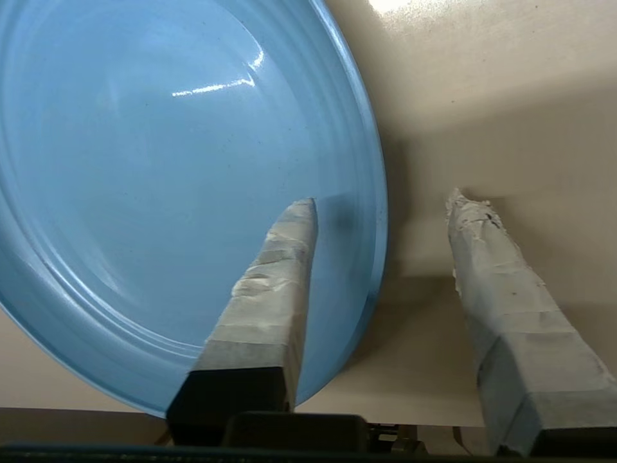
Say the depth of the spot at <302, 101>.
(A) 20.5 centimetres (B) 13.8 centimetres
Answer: B
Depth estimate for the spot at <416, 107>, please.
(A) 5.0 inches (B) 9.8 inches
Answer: A
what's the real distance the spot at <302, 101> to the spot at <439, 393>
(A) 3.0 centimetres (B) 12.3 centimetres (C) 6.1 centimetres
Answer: B
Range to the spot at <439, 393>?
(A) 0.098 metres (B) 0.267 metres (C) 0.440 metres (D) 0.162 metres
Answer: D
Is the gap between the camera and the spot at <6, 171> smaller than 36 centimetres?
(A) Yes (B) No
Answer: A
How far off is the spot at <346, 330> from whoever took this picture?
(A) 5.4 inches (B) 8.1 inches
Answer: A
